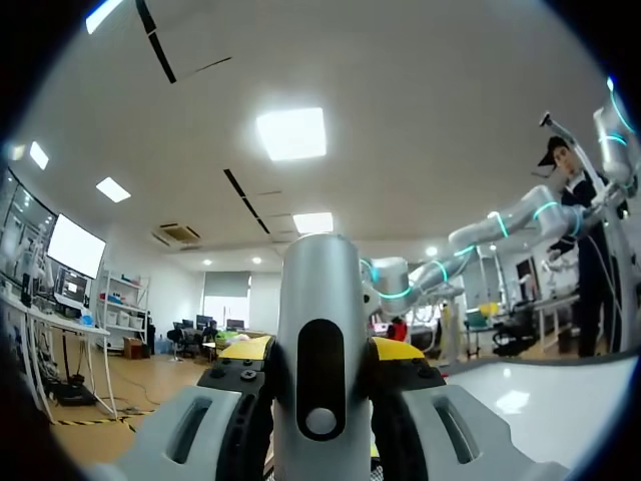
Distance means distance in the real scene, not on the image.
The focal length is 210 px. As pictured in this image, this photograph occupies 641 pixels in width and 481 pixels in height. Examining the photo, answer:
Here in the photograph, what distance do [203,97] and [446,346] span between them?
341.1 centimetres

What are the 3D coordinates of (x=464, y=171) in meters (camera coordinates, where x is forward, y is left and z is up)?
(2.260, -1.851, 1.021)

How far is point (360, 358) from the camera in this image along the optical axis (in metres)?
0.09

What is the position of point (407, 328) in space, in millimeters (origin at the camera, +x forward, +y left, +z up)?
(3797, -1624, -1593)

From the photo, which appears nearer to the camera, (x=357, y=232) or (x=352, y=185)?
(x=352, y=185)

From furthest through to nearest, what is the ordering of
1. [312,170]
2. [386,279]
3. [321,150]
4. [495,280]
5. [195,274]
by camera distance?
[195,274]
[495,280]
[312,170]
[321,150]
[386,279]

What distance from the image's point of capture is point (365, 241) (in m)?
4.13

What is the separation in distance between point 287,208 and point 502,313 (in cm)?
494.2

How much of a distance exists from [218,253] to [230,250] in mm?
330

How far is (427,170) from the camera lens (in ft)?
7.64

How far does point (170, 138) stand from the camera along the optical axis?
1.56 metres

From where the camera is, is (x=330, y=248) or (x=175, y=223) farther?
(x=175, y=223)

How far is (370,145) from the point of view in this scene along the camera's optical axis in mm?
2020

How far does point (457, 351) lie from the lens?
1.79 metres

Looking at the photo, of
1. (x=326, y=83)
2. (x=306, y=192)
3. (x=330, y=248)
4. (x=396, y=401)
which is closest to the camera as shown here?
(x=396, y=401)

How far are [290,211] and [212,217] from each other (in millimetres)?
1322

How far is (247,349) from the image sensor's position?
0.09m

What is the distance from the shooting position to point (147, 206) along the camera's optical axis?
250.2 cm

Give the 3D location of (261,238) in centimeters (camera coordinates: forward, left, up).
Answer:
(394.0, 122.0, 17.7)

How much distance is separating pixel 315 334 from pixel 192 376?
3.75 m

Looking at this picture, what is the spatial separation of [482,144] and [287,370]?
2834 mm

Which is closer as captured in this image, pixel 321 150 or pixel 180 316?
pixel 321 150

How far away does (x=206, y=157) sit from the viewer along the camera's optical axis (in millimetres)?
1941
